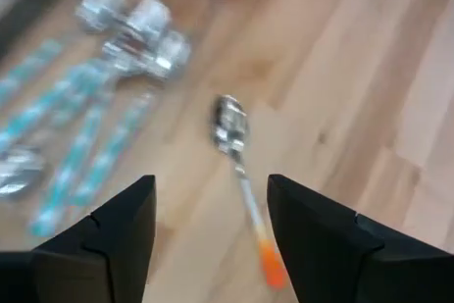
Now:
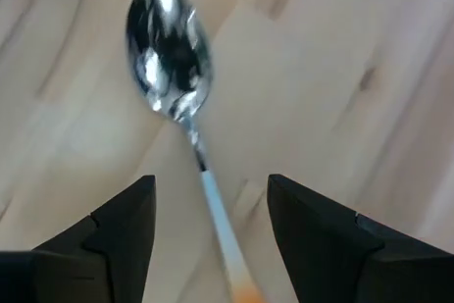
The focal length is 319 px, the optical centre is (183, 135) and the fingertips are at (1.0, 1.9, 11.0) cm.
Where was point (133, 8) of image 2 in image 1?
[214, 106]
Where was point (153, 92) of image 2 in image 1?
[220, 141]
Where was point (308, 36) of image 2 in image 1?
[293, 118]
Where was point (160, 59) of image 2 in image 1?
[224, 126]
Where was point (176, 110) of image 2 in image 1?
[230, 149]
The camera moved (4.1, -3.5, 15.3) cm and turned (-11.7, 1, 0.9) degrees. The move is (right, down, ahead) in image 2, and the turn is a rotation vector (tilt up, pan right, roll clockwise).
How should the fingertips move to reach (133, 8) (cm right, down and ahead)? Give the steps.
Same point in image 1: (214, 106)
Lens distortion: small
With the camera's turn undone = (214, 106) rotated by (11.7, -1, -0.9) degrees = (209, 38)
Disparity in x = 209 - 133 = 76 px
Pixels from centre = 209 - 183 = 26 px
Depth = (focal length × move right - pixels from centre × move ahead) / disparity = (319 × 4.1 - 26 × 15.3) / 76 = (1307.9 - 397.8) / 76 = 910.1 / 76 = 12.0 cm
Right of the camera = (x - centre x) × depth / focal length = (133 - 183) × 12.0 / 319 = -1.9 cm
Down from the camera = (y - centre y) × depth / focal length = (8 - 135) × 12.0 / 319 = -4.8 cm
Offset = (right, down, depth) - fingertips = (-1.9, -4.8, 12.0) - (1.0, 1.9, 11.0) = (-2.9, -6.7, 1.0) cm
Is that point where the fingertips would close? no
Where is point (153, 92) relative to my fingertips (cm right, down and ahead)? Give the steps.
Same point in image 1: (220, 141)
Lens distortion: small
With the camera's turn undone = (220, 141) rotated by (11.7, -1, -0.9) degrees = (215, 75)
Disparity in x = 215 - 153 = 62 px
Pixels from centre = 215 - 183 = 32 px
Depth = (focal length × move right - pixels from centre × move ahead) / disparity = (319 × 4.1 - 32 × 15.3) / 62 = (1307.9 - 489.6) / 62 = 818.3 / 62 = 13.2 cm
Right of the camera = (x - centre x) × depth / focal length = (153 - 183) × 13.2 / 319 = -1.2 cm
Down from the camera = (y - centre y) × depth / focal length = (92 - 135) × 13.2 / 319 = -1.8 cm
Offset = (right, down, depth) - fingertips = (-1.2, -1.8, 13.2) - (1.0, 1.9, 11.0) = (-2.2, -3.7, 2.2) cm
Is that point where the fingertips would close? no
